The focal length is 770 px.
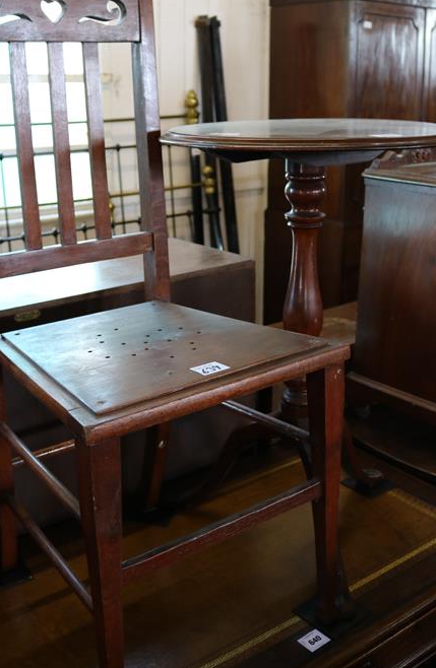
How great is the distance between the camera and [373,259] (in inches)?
79.7

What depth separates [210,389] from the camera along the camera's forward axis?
1.11m

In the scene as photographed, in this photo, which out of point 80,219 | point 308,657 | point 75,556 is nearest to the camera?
point 308,657

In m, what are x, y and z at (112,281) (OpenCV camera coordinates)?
(-0.23, -0.11, 1.68)

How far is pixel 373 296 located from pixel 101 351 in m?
1.02

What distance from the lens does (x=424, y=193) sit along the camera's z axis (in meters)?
1.85

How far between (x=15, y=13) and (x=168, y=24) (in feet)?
6.57

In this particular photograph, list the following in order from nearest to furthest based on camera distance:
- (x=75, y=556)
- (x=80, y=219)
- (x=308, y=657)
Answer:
(x=308, y=657), (x=75, y=556), (x=80, y=219)

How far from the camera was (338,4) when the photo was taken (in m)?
3.14

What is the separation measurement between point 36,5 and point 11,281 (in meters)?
0.62

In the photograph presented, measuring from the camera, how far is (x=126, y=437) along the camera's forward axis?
1714 mm

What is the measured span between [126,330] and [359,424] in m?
1.03

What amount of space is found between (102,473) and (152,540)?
633 millimetres

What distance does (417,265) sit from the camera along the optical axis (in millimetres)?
1910

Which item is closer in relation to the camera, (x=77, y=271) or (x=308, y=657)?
(x=308, y=657)

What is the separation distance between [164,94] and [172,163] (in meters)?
0.28

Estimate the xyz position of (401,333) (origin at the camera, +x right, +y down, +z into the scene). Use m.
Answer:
(0.47, 0.00, 1.99)

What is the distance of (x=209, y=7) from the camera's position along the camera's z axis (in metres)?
3.27

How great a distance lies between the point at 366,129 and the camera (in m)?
1.50

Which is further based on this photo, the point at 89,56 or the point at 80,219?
the point at 80,219

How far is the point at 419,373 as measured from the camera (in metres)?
1.97

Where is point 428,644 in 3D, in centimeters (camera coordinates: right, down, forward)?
(39, 58, 145)

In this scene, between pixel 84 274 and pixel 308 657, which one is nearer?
pixel 308 657
